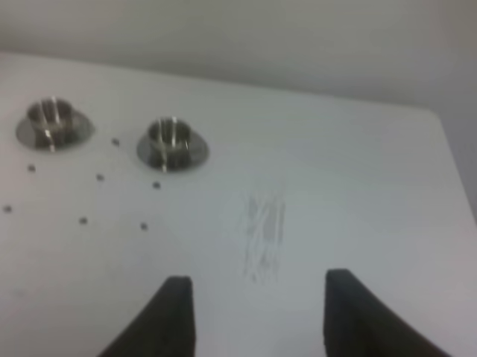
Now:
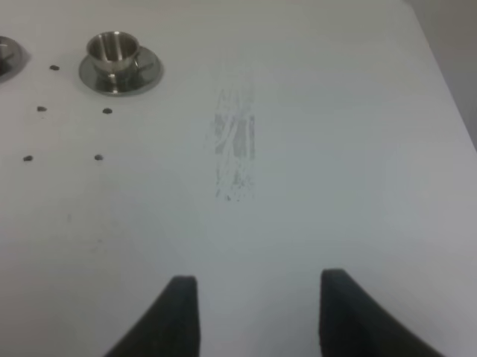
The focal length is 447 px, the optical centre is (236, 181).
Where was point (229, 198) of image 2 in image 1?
[254, 279]
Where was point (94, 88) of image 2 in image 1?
[147, 163]
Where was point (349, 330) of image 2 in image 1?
on the gripper
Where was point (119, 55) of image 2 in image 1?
[173, 140]
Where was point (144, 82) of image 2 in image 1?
[192, 162]
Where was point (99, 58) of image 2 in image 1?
[156, 140]
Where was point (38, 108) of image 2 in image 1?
[97, 176]
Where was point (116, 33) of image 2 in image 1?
[174, 122]
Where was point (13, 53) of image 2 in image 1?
[82, 125]
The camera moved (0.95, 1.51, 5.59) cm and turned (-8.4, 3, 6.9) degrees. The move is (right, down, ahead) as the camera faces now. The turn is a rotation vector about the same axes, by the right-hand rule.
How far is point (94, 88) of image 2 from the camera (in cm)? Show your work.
Same point in image 1: (147, 163)
Lens distortion: small
Corrected for the turn = (147, 163) rotated by (8.4, -3, -6.9) degrees = (115, 109)
Disparity in x = 115 - 94 = 21 px
Pixels from centre = 115 - 236 = -121 px
Depth = (focal length × move right - pixels from centre × move ahead) / disparity = (447 × 0.95 - (-121) × 5.59) / 21 = (424.65 - (-676.39)) / 21 = 1101.04 / 21 = 52.4 cm
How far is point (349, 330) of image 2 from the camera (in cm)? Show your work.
Same point in image 1: it moves with the camera, so can't triangulate
Estimated depth ≈ 9.2 cm
